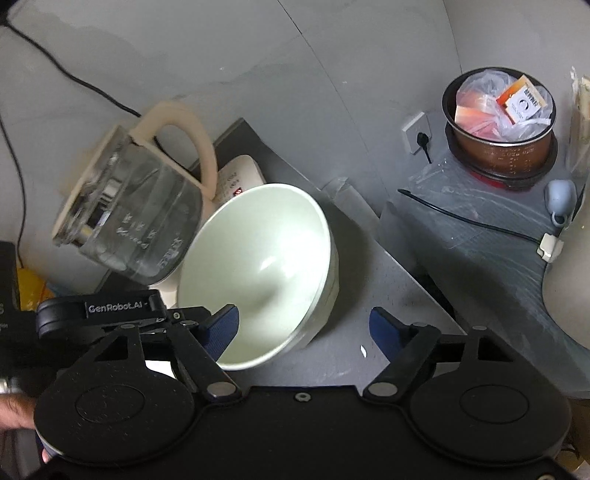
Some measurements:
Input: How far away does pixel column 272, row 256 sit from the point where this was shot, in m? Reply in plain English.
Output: The estimated depth of pixel column 272, row 256 from the camera is 0.251 m.
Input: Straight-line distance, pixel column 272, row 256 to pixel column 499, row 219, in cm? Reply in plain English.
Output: In the real scene, pixel column 272, row 256 and pixel column 499, row 219 are separated by 40.1 cm, point to point.
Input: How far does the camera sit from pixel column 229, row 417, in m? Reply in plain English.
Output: Pixel column 229, row 417 appears at a camera distance of 0.047 m.
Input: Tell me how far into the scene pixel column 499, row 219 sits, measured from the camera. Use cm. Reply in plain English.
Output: Pixel column 499, row 219 sits 39.2 cm from the camera.
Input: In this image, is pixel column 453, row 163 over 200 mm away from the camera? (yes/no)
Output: yes
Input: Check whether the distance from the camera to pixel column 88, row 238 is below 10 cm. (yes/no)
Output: no
